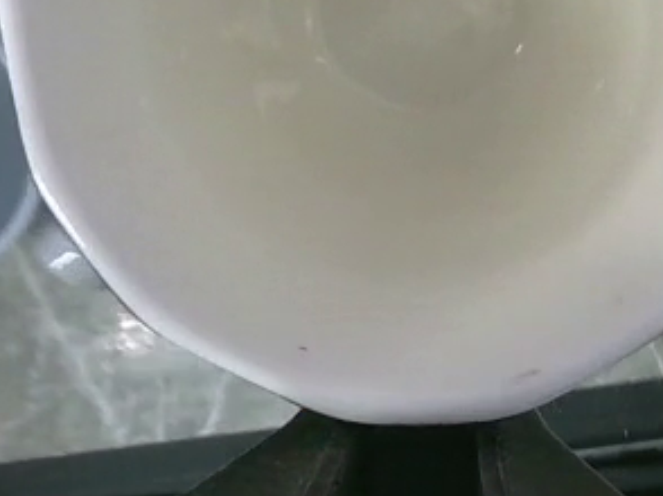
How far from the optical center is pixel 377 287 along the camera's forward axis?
0.106 metres

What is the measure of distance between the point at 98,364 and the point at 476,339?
12.57 inches

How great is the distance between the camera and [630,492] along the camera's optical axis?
0.333m

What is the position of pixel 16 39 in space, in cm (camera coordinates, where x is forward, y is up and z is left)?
(9.5, 2.1, 3.1)

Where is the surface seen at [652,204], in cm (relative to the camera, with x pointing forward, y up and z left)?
(9.7, 0.5, -3.7)

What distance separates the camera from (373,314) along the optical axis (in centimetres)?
10.3

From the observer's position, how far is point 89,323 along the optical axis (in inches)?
15.36

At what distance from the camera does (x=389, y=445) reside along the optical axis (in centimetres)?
10.7

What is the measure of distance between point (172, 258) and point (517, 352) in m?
0.039

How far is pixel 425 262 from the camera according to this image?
0.108m

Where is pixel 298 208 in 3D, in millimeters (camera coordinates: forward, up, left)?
(112, 5, 4)

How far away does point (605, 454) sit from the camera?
33.9 centimetres

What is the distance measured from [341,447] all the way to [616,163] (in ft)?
0.152

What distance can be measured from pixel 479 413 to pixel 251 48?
0.182 ft

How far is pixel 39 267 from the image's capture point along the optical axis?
15.36 inches

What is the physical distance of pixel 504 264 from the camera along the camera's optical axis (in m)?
0.105

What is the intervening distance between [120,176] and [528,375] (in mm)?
49
